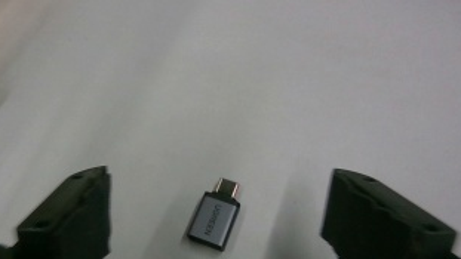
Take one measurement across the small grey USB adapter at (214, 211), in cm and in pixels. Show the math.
Actual size ≈ 1.4 cm
Edge pixels: (199, 205), (235, 219)
Apparent size = √((235 − 199)² + (219 − 205)²) = 39 px
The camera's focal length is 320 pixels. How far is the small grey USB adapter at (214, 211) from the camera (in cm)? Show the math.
Depth = focal length × actual size ÷ apparent size = 320 × 1.4 ÷ 39 = 11.5 cm
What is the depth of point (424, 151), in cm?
12.9
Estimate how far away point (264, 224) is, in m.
0.12
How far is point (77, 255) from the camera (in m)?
0.07
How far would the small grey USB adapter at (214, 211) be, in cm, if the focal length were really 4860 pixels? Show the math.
Depth = focal length × actual size ÷ apparent size = 4860 × 1.4 ÷ 39 = 174.5 cm
